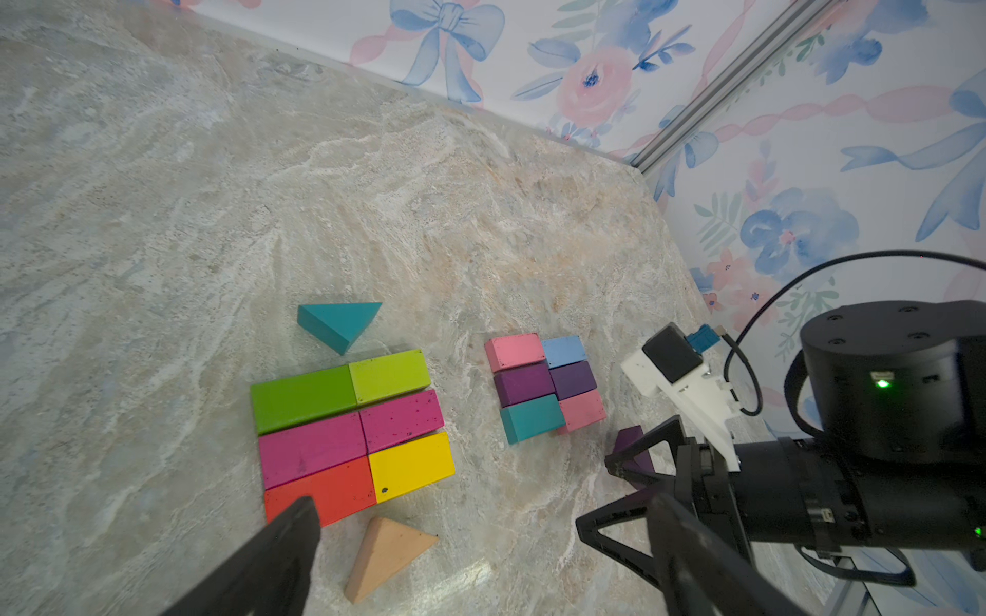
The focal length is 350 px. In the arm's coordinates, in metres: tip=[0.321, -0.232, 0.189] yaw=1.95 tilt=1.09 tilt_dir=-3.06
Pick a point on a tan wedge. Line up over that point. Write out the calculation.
Tan wedge: pixel (387, 554)
Going straight down, the gripper lands at: (354, 523)
Gap right in the image ~ 0.017 m
Gap up in the image ~ -0.015 m
Image right, in the arm's axes = (cos(yaw), sin(yaw)) = (cos(1.95), sin(1.95)) = (-0.370, 0.929)
Image up, in the arm's axes = (-sin(yaw), cos(yaw)) = (-0.929, -0.370)
Move = gap right * image right + gap up * image up = 0.017 * (-0.370, 0.929) + (-0.015) * (-0.929, -0.370) = (0.008, 0.021) m
Target = tip + move = (0.321, -0.232) + (0.008, 0.021) = (0.329, -0.211) m
Length of the move = sqrt(0.008**2 + 0.021**2) = 0.022 m
Lined up already (within 0.02 m)? 0.022 >= 0.02, so no
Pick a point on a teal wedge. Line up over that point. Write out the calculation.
Teal wedge: pixel (342, 323)
Going straight down, the gripper lands at: (354, 523)
Gap right in the image ~ -0.036 m
Gap up in the image ~ 0.115 m
Image right, in the arm's axes = (cos(yaw), sin(yaw)) = (cos(1.95), sin(1.95)) = (-0.370, 0.929)
Image up, in the arm's axes = (-sin(yaw), cos(yaw)) = (-0.929, -0.370)
Move = gap right * image right + gap up * image up = -0.036 * (-0.370, 0.929) + 0.115 * (-0.929, -0.370) = (-0.094, -0.076) m
Target = tip + move = (0.321, -0.232) + (-0.094, -0.076) = (0.227, -0.308) m
Length of the move = sqrt((-0.094)**2 + (-0.076)**2) = 0.121 m
Lined up already (within 0.02 m)? 0.121 >= 0.02, so no
